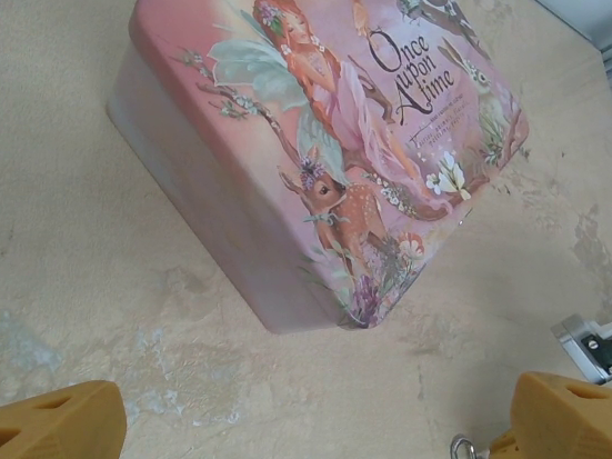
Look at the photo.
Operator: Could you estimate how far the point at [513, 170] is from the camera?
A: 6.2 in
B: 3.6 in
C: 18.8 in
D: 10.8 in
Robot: C
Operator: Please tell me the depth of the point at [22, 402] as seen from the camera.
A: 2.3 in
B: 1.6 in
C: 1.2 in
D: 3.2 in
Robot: D
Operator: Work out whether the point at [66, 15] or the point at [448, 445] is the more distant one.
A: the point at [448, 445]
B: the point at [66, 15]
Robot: A
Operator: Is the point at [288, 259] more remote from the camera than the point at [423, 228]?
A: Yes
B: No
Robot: B
